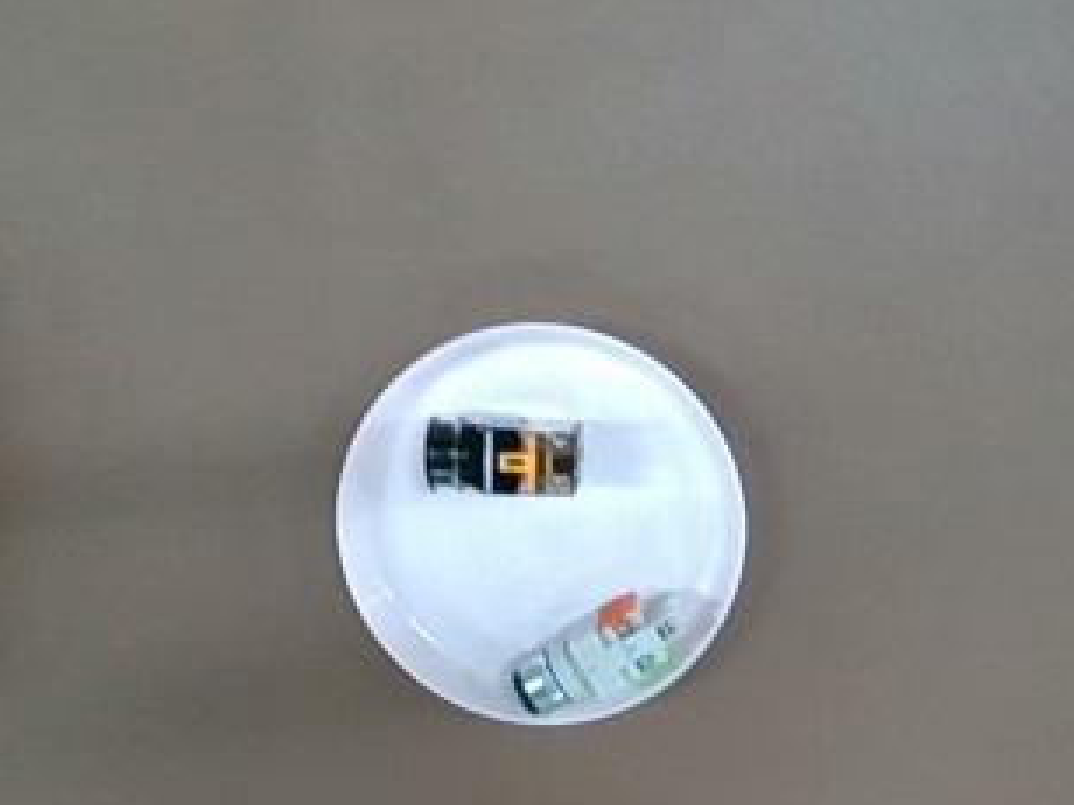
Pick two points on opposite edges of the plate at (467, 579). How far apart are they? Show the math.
Physical size ≈ 18.4 cm
Edge pixels: (337, 523), (743, 523)
Size in pixels = 743 - 337 = 406 px
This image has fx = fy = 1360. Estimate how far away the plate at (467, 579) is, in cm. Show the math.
Depth = focal length × physical size / size in pixels = 1360 × 18.4 / 406 = 61.6 cm
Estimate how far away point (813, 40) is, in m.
0.577
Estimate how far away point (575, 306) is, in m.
0.605
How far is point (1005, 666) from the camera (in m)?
0.631
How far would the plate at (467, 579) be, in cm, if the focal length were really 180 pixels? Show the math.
Depth = focal length × physical size / size in pixels = 180 × 18.4 / 406 = 8.2 cm
